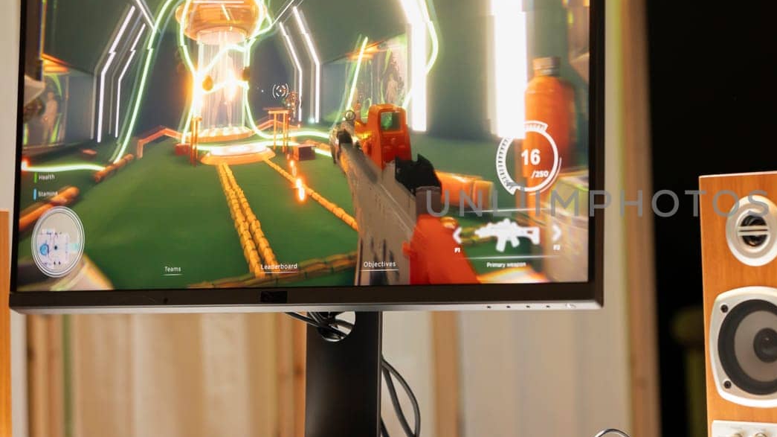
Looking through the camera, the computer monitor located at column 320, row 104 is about 130cm away.
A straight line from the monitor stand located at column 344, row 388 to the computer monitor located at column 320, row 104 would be 26cm long.
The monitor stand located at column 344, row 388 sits 131cm from the camera.
